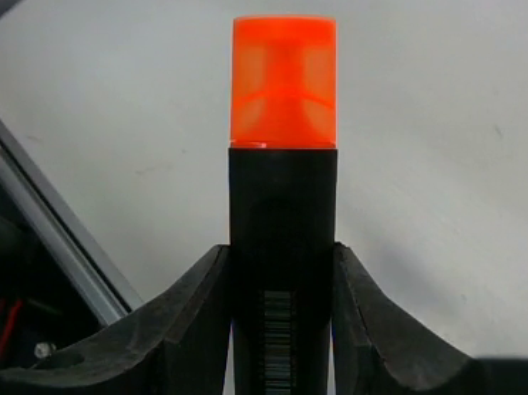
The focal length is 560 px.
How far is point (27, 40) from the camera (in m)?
0.506
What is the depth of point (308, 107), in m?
0.136
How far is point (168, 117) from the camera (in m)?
0.425
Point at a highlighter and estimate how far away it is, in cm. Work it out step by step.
Location: (282, 158)
Edge pixels: (229, 223), (333, 223)
Size in the image = 333 - 229 = 104 px
Actual size ≈ 2.6 cm
Distance from the camera = focal length * actual size / size in the image = 560 * 2.6 / 104 = 14.0 cm
